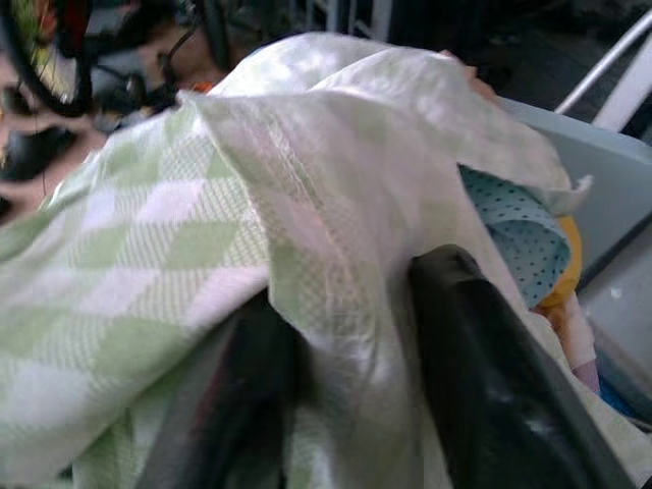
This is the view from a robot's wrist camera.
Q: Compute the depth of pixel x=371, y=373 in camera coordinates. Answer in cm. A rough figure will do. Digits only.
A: 7
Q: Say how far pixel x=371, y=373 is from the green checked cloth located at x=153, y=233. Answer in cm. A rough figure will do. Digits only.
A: 5
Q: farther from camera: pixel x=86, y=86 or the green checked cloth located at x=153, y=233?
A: pixel x=86, y=86
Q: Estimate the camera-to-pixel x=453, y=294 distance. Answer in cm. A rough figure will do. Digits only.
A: 7
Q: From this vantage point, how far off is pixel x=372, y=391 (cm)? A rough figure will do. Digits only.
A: 7
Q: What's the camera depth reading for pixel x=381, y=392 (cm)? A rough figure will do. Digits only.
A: 7
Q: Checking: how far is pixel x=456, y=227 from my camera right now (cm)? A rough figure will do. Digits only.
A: 12
